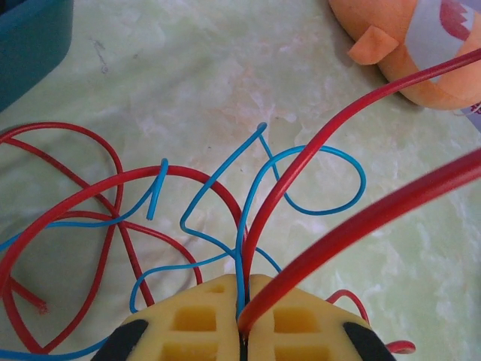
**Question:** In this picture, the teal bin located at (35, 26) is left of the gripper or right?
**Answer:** left

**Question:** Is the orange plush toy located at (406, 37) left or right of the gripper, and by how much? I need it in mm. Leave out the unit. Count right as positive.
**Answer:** +155

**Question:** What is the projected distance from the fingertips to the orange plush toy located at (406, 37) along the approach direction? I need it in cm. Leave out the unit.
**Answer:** 24.8

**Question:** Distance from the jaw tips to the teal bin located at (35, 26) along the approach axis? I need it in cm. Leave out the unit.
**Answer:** 6.6

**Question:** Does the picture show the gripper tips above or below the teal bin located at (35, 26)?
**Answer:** below

